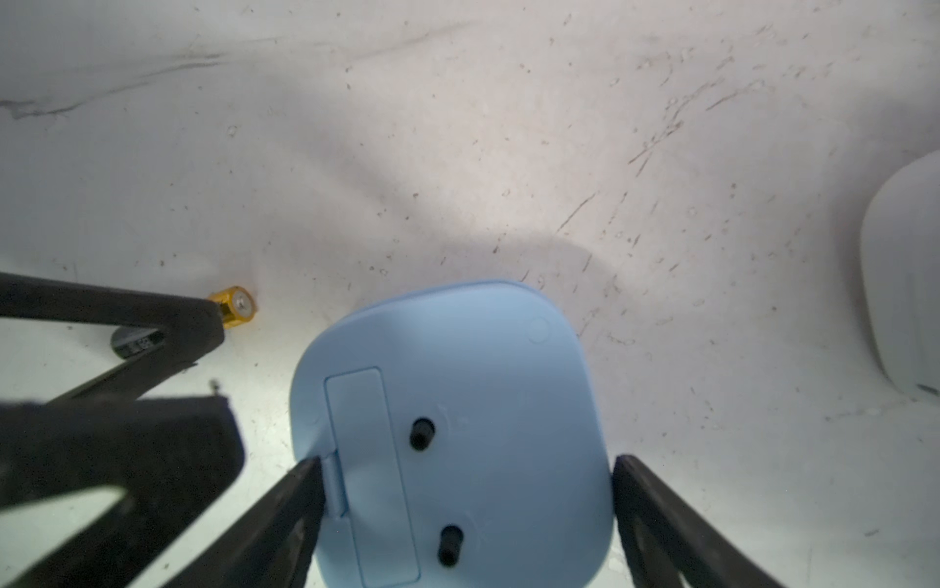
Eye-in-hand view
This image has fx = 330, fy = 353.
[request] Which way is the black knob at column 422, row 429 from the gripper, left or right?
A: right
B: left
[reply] B: left
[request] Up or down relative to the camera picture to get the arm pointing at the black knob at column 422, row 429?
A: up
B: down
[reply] A: up
